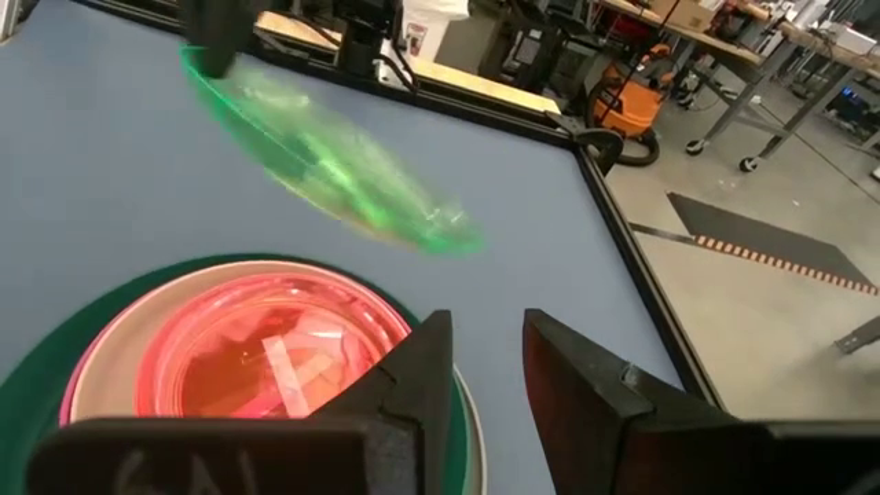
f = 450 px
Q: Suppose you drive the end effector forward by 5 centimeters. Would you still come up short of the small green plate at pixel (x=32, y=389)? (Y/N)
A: Y
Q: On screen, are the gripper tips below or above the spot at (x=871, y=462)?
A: above
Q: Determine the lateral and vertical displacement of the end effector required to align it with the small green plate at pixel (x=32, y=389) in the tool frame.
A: left 21.6 centimeters; down 8.8 centimeters
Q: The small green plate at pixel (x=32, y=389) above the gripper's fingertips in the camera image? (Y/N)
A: N
